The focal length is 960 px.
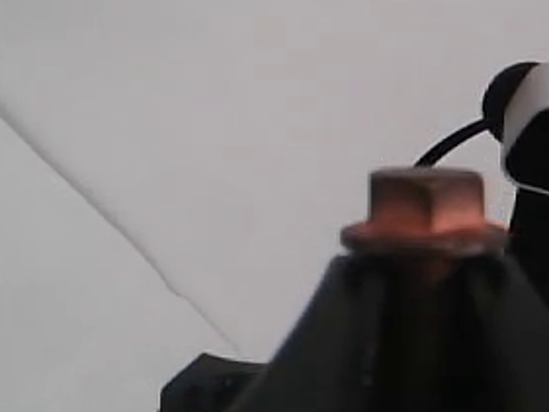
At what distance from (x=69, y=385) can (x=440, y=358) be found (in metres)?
0.551

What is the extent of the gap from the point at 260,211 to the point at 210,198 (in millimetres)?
41

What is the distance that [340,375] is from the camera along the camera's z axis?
8.9 centimetres

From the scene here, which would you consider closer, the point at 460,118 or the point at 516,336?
the point at 516,336

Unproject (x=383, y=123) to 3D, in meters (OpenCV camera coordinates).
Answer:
(0.079, -0.059, 0.702)

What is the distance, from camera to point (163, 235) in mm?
779

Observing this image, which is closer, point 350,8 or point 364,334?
point 364,334

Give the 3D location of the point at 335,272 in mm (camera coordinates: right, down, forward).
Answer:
(7, 7, 111)

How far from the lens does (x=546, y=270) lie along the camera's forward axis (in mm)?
215

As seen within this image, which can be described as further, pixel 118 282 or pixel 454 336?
pixel 118 282

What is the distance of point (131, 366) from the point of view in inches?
27.02

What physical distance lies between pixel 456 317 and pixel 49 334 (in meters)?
0.573

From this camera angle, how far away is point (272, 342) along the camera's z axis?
77.4 centimetres

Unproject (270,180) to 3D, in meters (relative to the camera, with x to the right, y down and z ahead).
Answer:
(-0.003, -0.019, 0.741)

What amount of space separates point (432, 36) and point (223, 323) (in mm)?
279

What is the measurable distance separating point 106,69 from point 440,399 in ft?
2.211

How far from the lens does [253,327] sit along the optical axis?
777 mm

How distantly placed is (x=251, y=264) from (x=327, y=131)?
122mm

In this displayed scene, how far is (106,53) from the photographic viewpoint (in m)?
0.752

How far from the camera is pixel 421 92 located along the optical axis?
0.688 meters

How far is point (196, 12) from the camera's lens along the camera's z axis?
2.369ft
